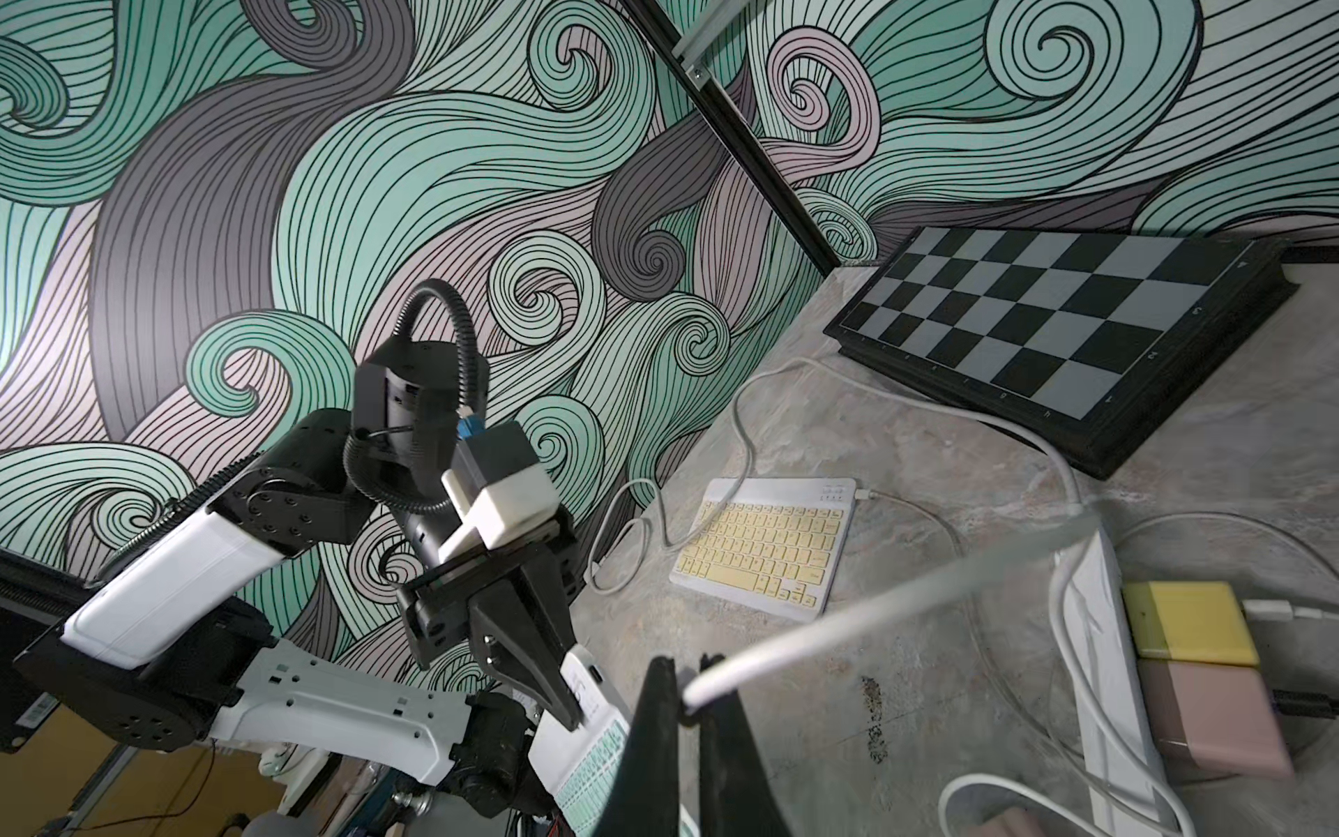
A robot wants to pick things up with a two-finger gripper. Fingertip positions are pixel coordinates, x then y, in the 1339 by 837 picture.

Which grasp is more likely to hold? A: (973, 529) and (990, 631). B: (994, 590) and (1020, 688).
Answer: A

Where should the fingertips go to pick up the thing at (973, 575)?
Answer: [[964, 541], [984, 621]]

